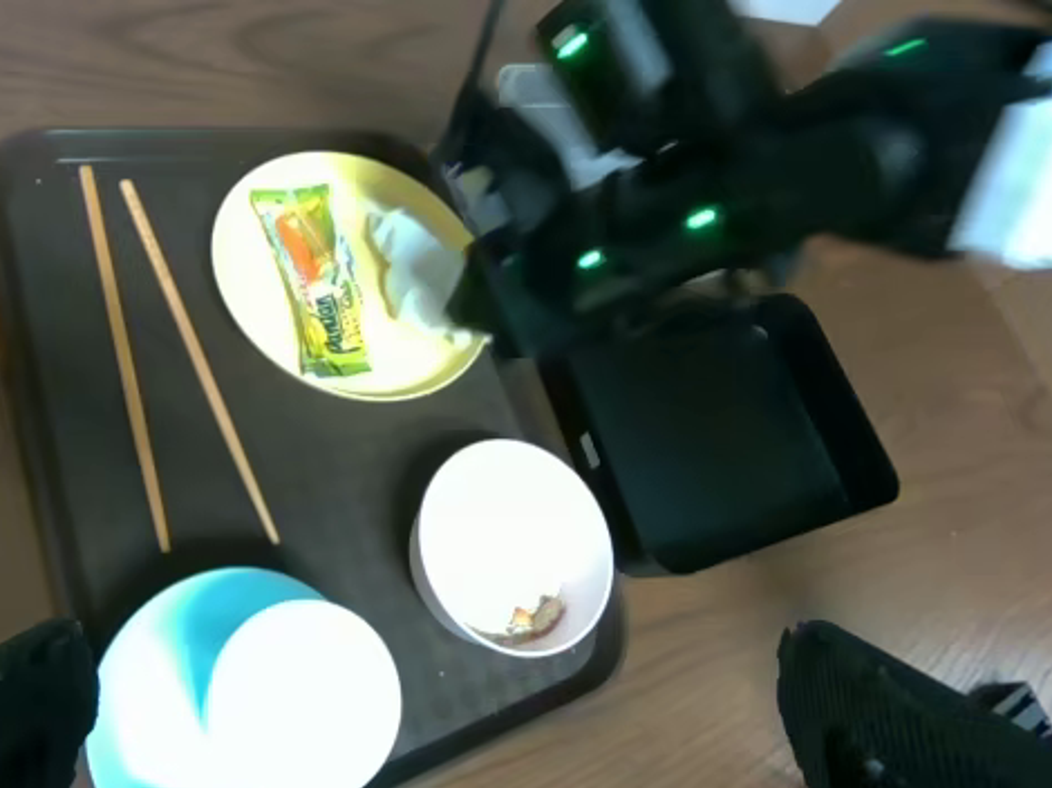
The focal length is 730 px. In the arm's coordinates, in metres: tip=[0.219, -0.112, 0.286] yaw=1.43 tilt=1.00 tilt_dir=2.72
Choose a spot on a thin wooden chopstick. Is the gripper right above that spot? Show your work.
Thin wooden chopstick: at (126, 186)
Going straight down, the gripper lands at: (201, 738)
Offset right in the image ≈ -0.080 m
Offset up in the image ≈ 0.306 m
Image right, in the arm's axes = (cos(yaw), sin(yaw)) = (cos(1.43), sin(1.43)) = (0.140, 0.990)
Image up, in the arm's axes = (-sin(yaw), cos(yaw)) = (-0.990, 0.140)
Move = offset right × image right + offset up × image up = -0.080 × (0.140, 0.990) + 0.306 × (-0.990, 0.140) = (-0.314, -0.036) m
Goal = tip + move = (0.219, -0.112) + (-0.314, -0.036) = (-0.095, -0.148) m
Length of the move = √((-0.314)² + (-0.036)²) = 0.316 m
Lined up (within 0.02 m)? 0.316 ≥ 0.02, so no
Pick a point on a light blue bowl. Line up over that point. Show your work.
Light blue bowl: at (146, 746)
Going straight down, the gripper lands at: (201, 738)
Offset right in the image ≈ -0.013 m
Offset up in the image ≈ 0.000 m
Image right, in the arm's axes = (cos(yaw), sin(yaw)) = (cos(1.43), sin(1.43)) = (0.140, 0.990)
Image up, in the arm's axes = (-sin(yaw), cos(yaw)) = (-0.990, 0.140)
Move = offset right × image right + offset up × image up = -0.013 × (0.140, 0.990) + 0.000 × (-0.990, 0.140) = (-0.002, -0.013) m
Goal = tip + move = (0.219, -0.112) + (-0.002, -0.013) = (0.217, -0.125) m
Length of the move = √((-0.002)² + (-0.013)²) = 0.013 m
Lined up before moving (within 0.02 m)? 0.013 < 0.02, so yes
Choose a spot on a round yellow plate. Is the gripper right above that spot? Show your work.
Round yellow plate: at (415, 359)
Going straight down, the gripper lands at: (201, 738)
Offset right in the image ≈ 0.111 m
Offset up in the image ≈ 0.230 m
Image right, in the arm's axes = (cos(yaw), sin(yaw)) = (cos(1.43), sin(1.43)) = (0.140, 0.990)
Image up, in the arm's axes = (-sin(yaw), cos(yaw)) = (-0.990, 0.140)
Move = offset right × image right + offset up × image up = 0.111 × (0.140, 0.990) + 0.230 × (-0.990, 0.140) = (-0.212, 0.142) m
Goal = tip + move = (0.219, -0.112) + (-0.212, 0.142) = (0.007, 0.030) m
Length of the move = √((-0.212)² + 0.142²) = 0.255 m
Lined up (within 0.02 m)? 0.255 ≥ 0.02, so no
